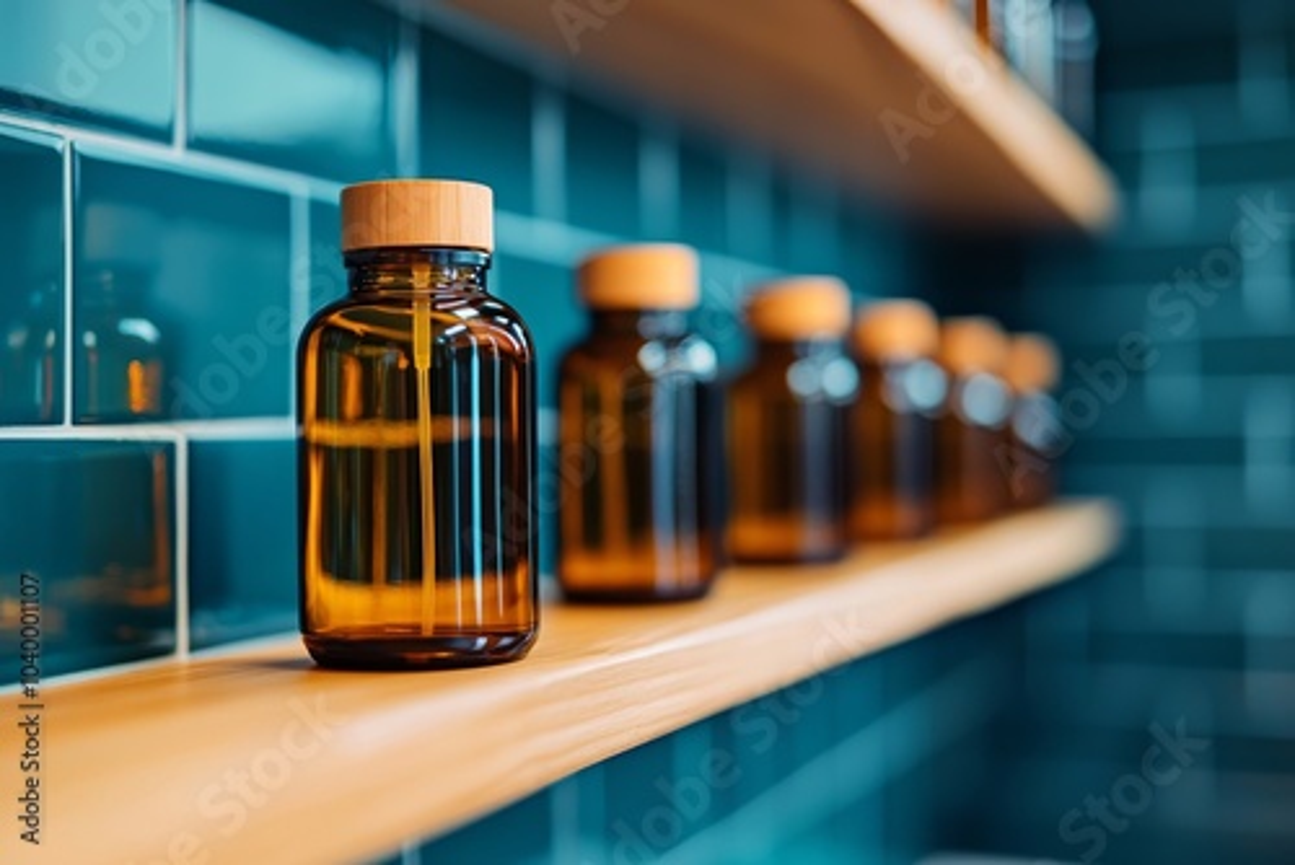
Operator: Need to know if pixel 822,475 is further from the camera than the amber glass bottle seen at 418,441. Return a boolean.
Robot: true
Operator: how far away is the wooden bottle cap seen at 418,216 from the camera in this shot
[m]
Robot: 0.703 m
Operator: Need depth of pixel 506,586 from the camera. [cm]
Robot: 72.0 cm
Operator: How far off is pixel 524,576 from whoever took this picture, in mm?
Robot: 729 mm
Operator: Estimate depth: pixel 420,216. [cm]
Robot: 70.3 cm
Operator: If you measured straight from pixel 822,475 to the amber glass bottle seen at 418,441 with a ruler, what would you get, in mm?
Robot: 374 mm
